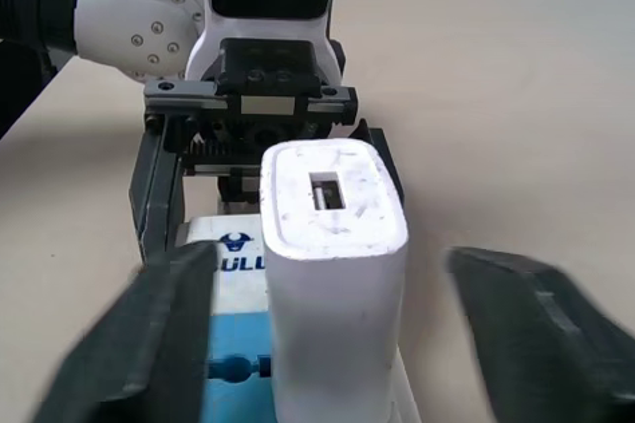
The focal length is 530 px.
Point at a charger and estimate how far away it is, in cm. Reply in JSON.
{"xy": [332, 291], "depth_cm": 8.8}
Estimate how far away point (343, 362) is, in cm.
9.7
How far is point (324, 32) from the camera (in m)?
0.19
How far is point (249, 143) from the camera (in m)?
0.19
